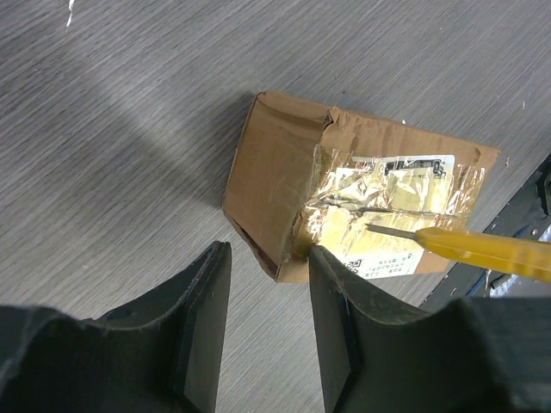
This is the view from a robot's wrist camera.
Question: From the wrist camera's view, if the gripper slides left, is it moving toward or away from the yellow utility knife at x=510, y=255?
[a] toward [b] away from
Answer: b

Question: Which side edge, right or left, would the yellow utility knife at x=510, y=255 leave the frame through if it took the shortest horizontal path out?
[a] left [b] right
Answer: b

